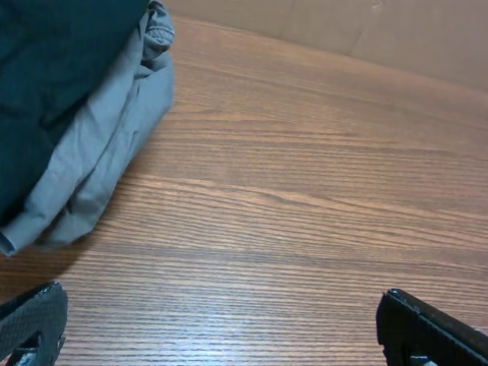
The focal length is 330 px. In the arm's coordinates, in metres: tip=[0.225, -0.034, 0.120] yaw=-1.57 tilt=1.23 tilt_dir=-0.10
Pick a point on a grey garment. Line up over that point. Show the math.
Grey garment: pixel (127, 106)
Going straight down, the gripper lands: below the image
Offset right in the image ≈ -0.053 m
Offset up in the image ≈ 0.142 m
Image right, in the arm's axes = (cos(yaw), sin(yaw)) = (cos(-1.57), sin(-1.57)) = (0.001, -1.000)
Image up, in the arm's axes = (-sin(yaw), cos(yaw)) = (1.000, 0.001)
Move = offset right × image right + offset up × image up = -0.053 × (0.001, -1.000) + 0.142 × (1.000, 0.001) = (0.142, 0.053) m
Goal = tip + move = (0.225, -0.034) + (0.142, 0.053) = (0.367, 0.019) m
Distance to move = √(0.142² + 0.053²) = 0.152 m
Already lined up (within 0.02 m)? 0.152 ≥ 0.02, so no
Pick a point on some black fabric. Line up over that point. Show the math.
Black fabric: pixel (5, 60)
Going straight down, the gripper lands: below the image
Offset right in the image ≈ -0.101 m
Offset up in the image ≈ 0.099 m
Image right, in the arm's axes = (cos(yaw), sin(yaw)) = (cos(-1.57), sin(-1.57)) = (0.001, -1.000)
Image up, in the arm's axes = (-sin(yaw), cos(yaw)) = (1.000, 0.001)
Move = offset right × image right + offset up × image up = -0.101 × (0.001, -1.000) + 0.099 × (1.000, 0.001) = (0.099, 0.101) m
Goal = tip + move = (0.225, -0.034) + (0.099, 0.101) = (0.324, 0.067) m
Distance to move = √(0.099² + 0.101²) = 0.141 m
Already lined up (within 0.02 m)? 0.141 ≥ 0.02, so no
